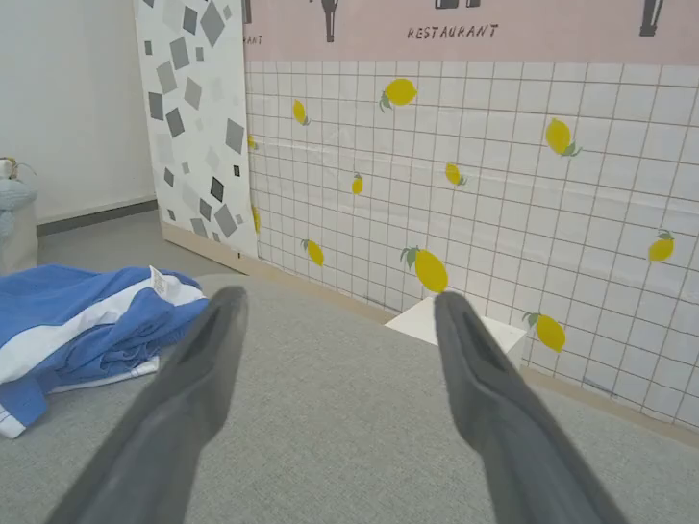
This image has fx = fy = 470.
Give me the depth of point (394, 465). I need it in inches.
I'd estimate 12.4 in.
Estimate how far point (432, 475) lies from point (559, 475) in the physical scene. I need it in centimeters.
26.6 cm
